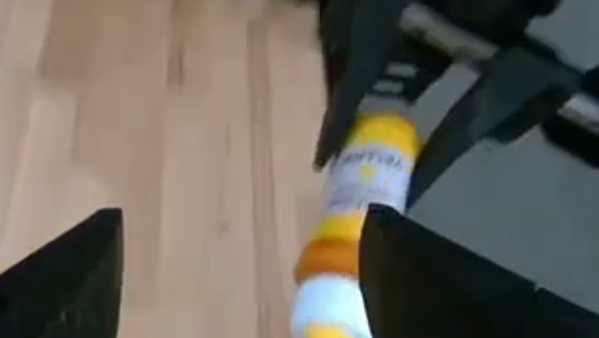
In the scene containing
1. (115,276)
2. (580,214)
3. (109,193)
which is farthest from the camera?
(580,214)

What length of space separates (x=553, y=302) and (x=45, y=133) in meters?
0.60

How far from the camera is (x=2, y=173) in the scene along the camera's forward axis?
1.854 feet

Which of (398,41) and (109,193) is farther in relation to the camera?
(109,193)

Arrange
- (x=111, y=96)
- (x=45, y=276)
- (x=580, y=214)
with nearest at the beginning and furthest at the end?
(x=45, y=276), (x=111, y=96), (x=580, y=214)

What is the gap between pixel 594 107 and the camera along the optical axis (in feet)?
0.94

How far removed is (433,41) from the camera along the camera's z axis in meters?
0.29

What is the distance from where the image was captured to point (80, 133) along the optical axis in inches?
24.28

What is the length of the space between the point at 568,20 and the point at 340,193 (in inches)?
98.87

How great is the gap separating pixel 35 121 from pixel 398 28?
1.496 feet

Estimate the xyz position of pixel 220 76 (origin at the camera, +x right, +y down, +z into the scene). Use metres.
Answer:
(-0.094, -0.107, 0.717)

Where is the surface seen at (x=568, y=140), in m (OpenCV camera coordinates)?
(0.120, -0.014, 0.310)

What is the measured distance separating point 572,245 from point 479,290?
2009mm

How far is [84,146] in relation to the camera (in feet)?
2.00

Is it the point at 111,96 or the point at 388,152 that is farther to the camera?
the point at 111,96

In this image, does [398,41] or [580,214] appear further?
[580,214]

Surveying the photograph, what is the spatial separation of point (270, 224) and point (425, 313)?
1.843 ft

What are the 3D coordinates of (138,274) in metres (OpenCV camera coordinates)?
(-0.149, 0.097, 0.568)

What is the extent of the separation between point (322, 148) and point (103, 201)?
0.39m

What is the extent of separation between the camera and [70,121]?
0.62 metres

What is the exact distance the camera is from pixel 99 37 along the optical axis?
26.91 inches

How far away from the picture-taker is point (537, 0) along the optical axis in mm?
274

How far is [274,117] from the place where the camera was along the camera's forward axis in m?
0.72
